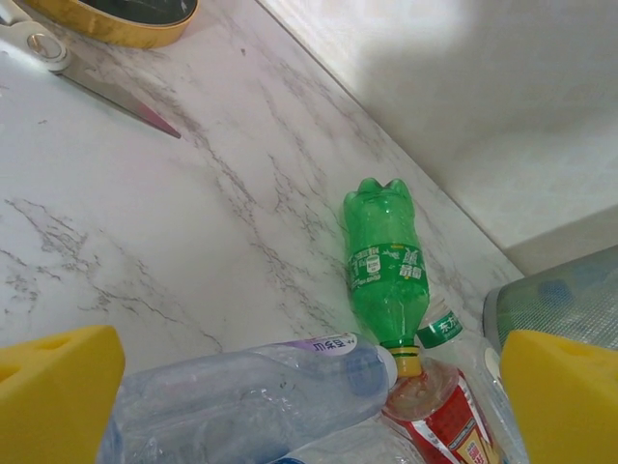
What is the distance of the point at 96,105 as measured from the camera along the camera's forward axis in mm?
227

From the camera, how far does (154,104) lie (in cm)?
25.7

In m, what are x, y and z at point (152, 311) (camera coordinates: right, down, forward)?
(-0.084, 0.044, 0.203)

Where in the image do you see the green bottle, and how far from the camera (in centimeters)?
[386,262], 28.5 centimeters

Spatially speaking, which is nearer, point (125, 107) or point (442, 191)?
point (125, 107)

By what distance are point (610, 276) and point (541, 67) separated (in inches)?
9.21

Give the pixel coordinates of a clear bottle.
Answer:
[262,396]

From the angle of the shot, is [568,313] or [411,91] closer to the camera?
[568,313]

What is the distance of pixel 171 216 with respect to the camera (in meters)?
0.233

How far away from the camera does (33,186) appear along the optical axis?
18.7cm

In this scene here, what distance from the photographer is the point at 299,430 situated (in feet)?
0.597

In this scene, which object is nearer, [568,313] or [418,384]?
[418,384]

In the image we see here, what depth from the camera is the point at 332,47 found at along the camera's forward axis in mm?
432

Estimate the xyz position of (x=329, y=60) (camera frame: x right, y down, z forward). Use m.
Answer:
(0.026, -0.200, 0.444)

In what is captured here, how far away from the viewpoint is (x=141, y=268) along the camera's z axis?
0.683ft

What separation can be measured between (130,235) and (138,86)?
11.0 cm

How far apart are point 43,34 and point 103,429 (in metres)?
0.224

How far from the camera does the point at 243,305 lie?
24.4 cm

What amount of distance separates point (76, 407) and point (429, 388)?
24.3cm
